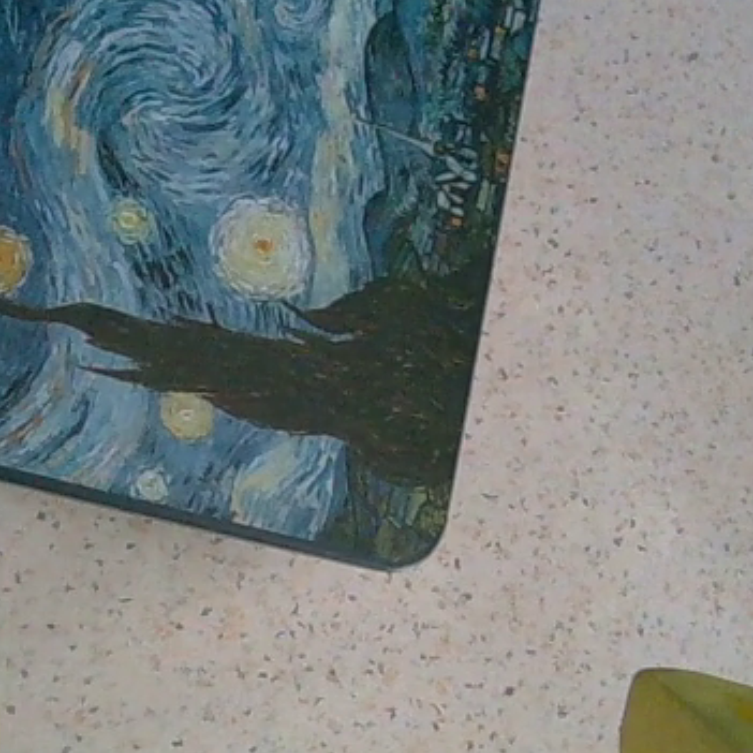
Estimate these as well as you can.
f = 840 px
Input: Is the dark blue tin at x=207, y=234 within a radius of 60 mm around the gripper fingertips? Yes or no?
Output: No.
